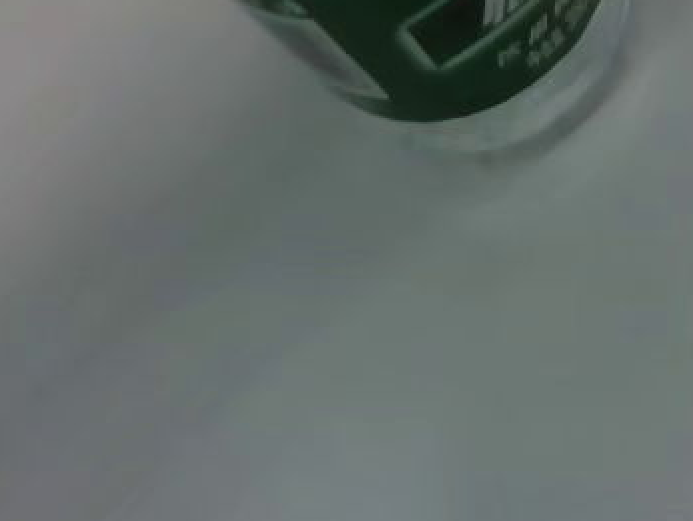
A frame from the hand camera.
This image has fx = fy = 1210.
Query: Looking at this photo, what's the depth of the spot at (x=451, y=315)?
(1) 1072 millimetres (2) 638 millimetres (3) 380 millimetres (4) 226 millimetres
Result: 4
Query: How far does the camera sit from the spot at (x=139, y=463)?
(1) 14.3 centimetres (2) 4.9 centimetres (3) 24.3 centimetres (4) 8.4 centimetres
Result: 3
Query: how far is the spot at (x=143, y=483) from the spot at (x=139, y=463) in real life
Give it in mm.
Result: 4 millimetres
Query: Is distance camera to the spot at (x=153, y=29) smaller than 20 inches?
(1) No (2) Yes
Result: 2
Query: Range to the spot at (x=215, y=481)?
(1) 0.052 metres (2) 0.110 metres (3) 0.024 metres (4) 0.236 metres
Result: 4
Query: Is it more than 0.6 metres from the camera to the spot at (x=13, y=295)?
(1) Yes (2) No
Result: 2
